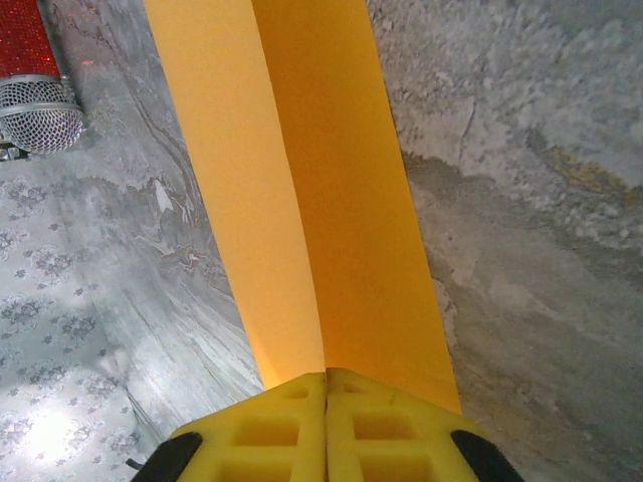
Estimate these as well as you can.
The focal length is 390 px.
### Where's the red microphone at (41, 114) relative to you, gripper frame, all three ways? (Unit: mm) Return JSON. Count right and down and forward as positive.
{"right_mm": -184, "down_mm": -39, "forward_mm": 196}

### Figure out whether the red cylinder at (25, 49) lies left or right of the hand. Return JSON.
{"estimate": "left"}

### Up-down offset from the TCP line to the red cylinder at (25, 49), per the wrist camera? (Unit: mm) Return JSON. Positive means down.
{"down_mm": -77}

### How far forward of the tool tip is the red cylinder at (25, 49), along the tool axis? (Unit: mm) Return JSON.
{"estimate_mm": 214}

